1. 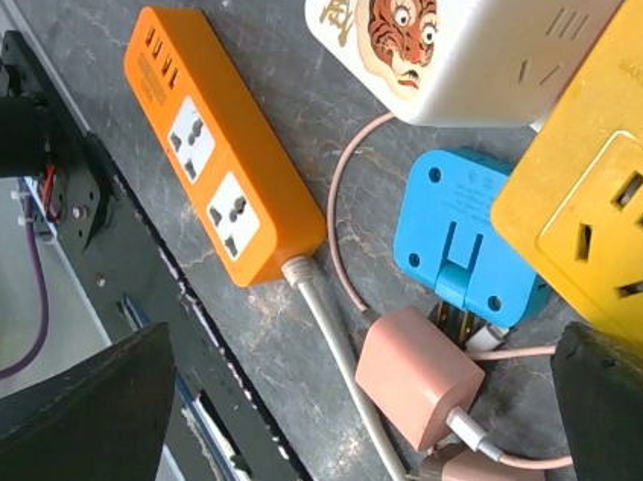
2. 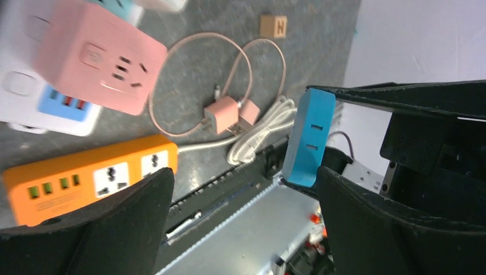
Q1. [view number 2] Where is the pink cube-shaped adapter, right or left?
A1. Left.

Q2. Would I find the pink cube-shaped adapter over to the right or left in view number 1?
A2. Right.

